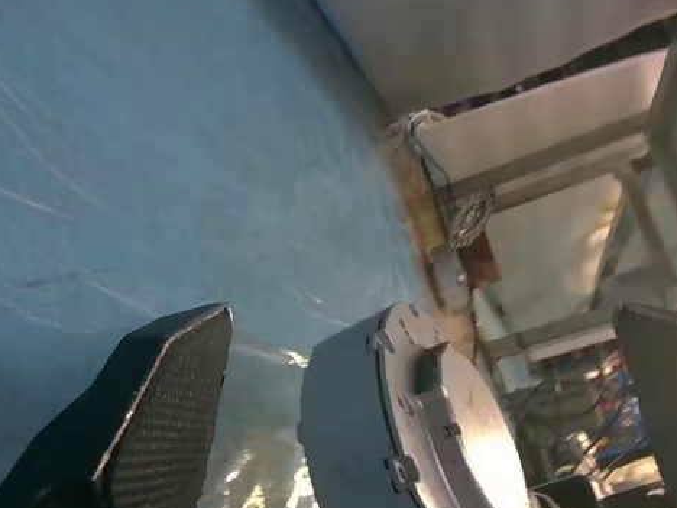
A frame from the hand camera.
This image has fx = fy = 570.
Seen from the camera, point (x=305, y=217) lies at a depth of 14.2 in.
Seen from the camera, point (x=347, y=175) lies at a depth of 20.6 in.
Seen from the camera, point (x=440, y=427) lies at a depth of 5.7 in.
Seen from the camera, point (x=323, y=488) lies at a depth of 5.5 in.
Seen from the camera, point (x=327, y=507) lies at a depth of 5.5 in.
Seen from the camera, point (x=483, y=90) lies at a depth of 34.4 in.
